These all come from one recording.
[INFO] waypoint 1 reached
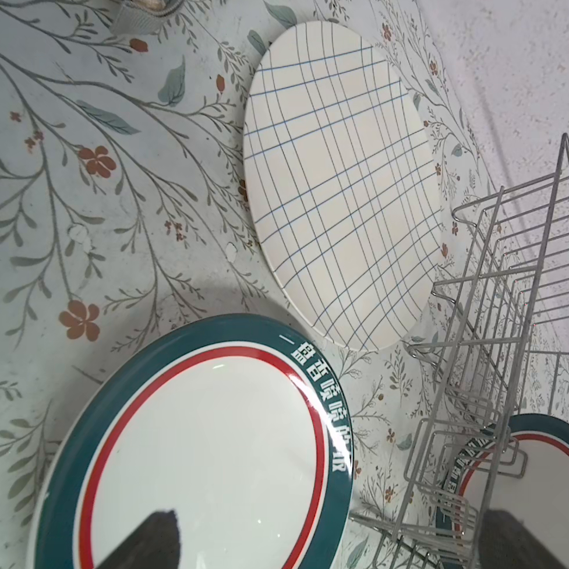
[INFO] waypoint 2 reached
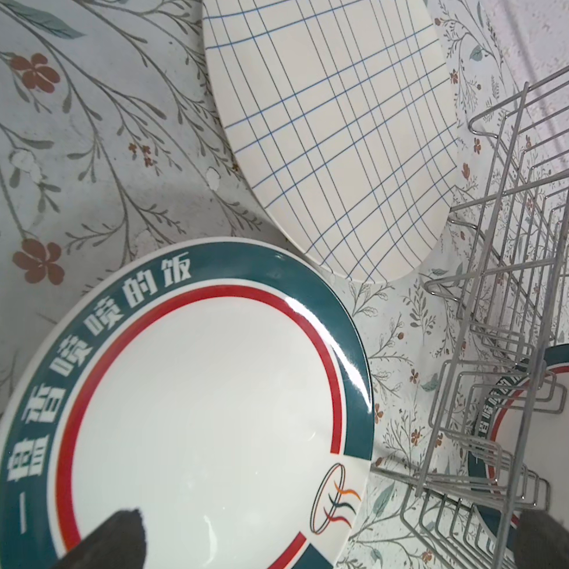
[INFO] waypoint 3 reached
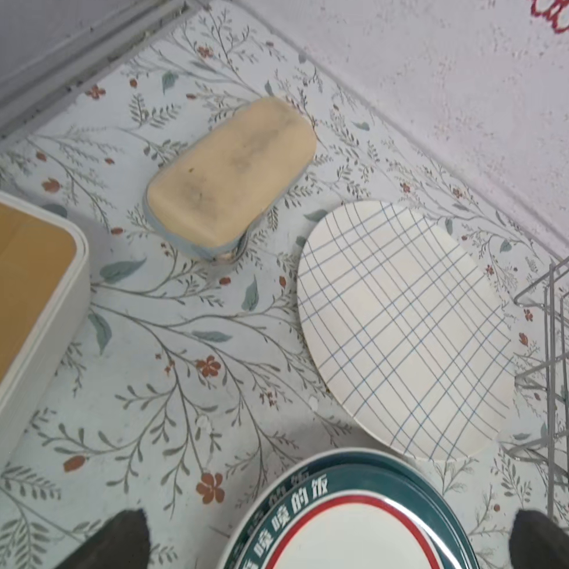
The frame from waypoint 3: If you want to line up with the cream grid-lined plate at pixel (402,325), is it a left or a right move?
right

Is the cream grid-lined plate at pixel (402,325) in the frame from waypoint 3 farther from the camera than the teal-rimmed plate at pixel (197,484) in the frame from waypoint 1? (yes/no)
yes

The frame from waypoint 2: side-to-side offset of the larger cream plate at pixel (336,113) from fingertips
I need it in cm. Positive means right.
0.9

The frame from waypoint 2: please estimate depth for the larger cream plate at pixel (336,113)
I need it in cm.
27.9

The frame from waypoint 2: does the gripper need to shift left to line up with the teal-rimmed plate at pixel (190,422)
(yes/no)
yes

